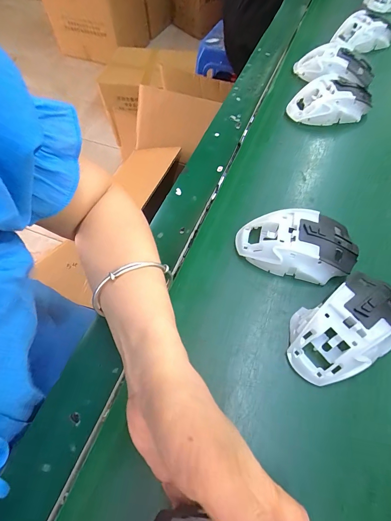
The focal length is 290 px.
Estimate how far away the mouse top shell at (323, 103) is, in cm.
39.5
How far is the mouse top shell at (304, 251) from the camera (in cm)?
28.7
